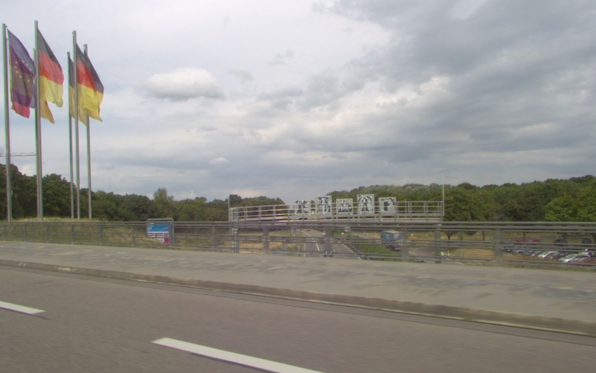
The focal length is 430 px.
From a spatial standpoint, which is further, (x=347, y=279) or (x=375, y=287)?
(x=347, y=279)

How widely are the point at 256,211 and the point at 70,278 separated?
84.3ft

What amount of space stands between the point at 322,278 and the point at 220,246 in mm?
6354

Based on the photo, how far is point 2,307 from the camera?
6879mm

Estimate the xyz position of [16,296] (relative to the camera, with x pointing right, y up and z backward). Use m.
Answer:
(-5.64, -2.10, -8.06)

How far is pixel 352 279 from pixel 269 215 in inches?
1071

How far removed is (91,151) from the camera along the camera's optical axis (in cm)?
4631

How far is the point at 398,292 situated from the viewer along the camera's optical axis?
25.7 feet

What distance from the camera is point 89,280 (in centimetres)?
1051

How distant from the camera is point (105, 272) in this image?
11076 millimetres

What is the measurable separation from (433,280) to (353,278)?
1650 millimetres

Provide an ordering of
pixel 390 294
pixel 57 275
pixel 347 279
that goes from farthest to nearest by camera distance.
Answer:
1. pixel 57 275
2. pixel 347 279
3. pixel 390 294

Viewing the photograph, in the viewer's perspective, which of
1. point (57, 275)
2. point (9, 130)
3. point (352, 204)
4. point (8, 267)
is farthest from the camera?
point (9, 130)

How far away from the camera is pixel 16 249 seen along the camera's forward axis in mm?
17196

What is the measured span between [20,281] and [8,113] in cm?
3848

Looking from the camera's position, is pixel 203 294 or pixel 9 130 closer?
pixel 203 294

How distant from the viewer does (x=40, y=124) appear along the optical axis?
40200 mm

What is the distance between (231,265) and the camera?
38.4ft

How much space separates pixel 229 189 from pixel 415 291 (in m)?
30.0

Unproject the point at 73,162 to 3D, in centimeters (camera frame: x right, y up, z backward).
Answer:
(-2602, 271, -4790)

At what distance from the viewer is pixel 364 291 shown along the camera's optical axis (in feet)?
26.2

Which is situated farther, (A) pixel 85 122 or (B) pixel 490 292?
(A) pixel 85 122

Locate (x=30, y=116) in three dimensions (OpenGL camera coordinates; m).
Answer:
(-29.26, 7.37, -45.18)
